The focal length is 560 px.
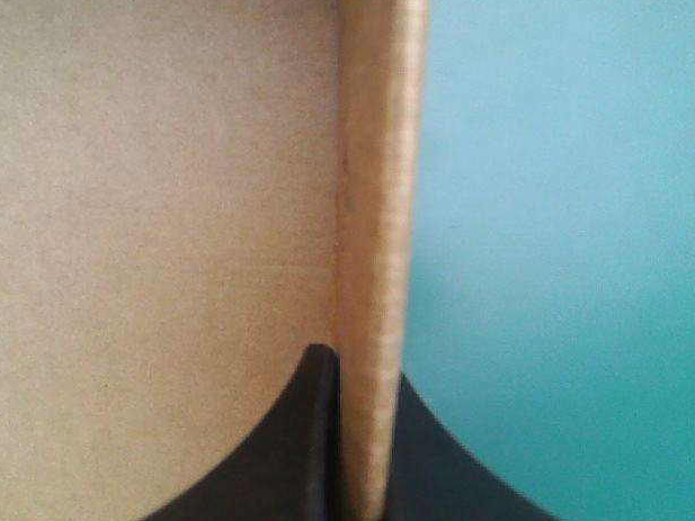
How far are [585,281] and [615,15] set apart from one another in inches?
3.38

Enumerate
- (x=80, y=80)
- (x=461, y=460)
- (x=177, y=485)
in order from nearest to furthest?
(x=461, y=460) → (x=80, y=80) → (x=177, y=485)

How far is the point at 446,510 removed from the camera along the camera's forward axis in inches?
2.57

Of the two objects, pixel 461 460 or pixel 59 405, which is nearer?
pixel 461 460

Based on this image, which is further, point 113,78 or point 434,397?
point 434,397

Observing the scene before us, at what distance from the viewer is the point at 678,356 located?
0.198 metres

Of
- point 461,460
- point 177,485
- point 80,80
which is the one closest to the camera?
point 461,460

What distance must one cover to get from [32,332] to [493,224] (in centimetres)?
14.7

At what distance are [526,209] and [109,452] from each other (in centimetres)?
15.4

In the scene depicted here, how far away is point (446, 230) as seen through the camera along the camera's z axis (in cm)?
18.1

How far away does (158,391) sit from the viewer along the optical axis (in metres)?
0.175

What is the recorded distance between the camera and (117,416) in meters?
0.176

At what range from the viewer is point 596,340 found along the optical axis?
0.192 meters

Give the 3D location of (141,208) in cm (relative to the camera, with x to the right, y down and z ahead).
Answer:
(-6.0, -1.5, 16.2)

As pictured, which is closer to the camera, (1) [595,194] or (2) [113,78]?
(2) [113,78]

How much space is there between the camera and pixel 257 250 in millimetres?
167

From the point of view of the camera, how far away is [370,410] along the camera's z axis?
76 millimetres

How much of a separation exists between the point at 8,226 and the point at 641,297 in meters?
0.201

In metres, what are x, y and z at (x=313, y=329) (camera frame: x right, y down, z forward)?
(-0.011, 0.021, 0.174)

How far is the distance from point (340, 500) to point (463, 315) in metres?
0.108

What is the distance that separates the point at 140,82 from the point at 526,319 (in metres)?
0.141

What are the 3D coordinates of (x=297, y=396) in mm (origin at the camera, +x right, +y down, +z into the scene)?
(-8, 23, 95)

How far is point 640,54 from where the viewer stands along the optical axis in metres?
0.178
